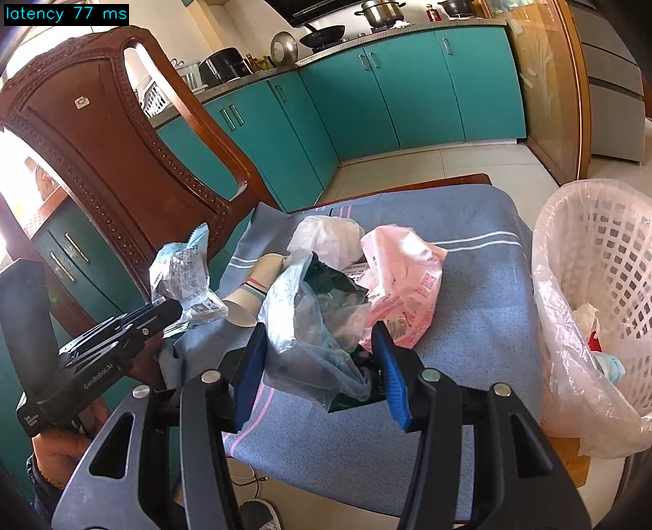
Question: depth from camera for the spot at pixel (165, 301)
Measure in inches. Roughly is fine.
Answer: 7 in

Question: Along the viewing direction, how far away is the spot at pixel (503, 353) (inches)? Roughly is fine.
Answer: 6 in

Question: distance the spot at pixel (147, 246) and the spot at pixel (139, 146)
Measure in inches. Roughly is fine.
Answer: 6 in

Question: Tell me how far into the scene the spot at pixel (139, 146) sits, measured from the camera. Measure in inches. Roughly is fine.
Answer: 11 in

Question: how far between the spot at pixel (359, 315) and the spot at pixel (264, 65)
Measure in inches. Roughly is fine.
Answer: 78 in

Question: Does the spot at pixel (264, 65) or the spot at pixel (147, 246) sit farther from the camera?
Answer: The spot at pixel (264, 65)

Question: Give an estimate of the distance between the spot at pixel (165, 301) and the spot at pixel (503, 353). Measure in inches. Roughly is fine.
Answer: 11 in

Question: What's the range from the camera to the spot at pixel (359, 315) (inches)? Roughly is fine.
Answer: 5 in

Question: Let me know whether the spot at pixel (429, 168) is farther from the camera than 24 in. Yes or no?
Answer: Yes

